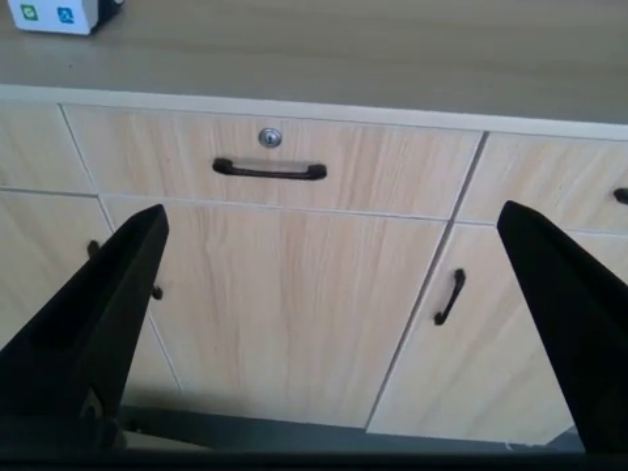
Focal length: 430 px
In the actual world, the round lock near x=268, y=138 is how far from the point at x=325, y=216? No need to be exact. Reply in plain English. Somewhere around 14 cm.
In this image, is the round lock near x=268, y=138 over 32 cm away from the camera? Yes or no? yes
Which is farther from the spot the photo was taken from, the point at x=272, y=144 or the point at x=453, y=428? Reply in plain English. It's the point at x=453, y=428.
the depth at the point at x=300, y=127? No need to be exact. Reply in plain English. Looks like 45 cm.
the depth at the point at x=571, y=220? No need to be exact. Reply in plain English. 55 cm.
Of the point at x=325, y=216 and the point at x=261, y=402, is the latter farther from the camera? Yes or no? yes
